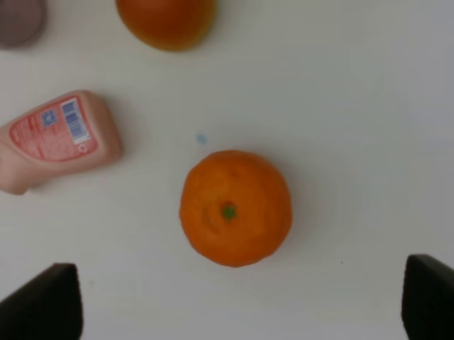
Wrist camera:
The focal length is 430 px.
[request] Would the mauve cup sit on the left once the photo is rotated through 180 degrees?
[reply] no
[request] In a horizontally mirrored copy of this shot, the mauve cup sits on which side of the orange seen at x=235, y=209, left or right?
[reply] right
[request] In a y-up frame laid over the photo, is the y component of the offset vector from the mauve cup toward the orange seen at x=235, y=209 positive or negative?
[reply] negative
